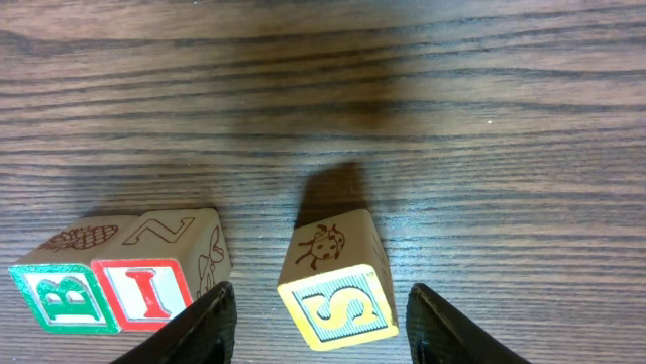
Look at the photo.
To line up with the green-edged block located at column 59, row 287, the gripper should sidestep left.
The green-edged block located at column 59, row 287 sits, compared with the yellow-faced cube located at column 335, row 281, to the left in the photo.
